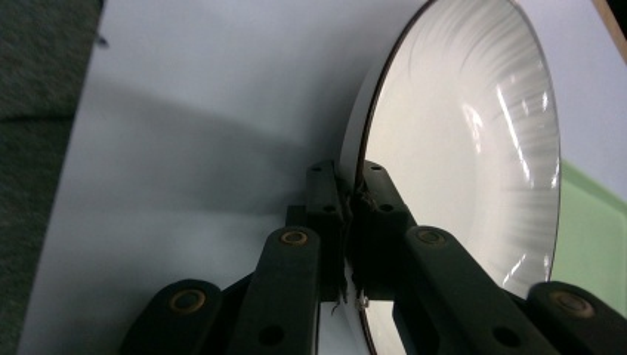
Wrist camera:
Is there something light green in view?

Yes, at the right edge.

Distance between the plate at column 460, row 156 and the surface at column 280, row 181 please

122 millimeters

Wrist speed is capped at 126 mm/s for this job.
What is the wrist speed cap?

126 mm/s

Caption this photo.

A black gripper pinches the dark-edged rim of a shiny white dish over a pale surface.

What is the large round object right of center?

A glossy white dish

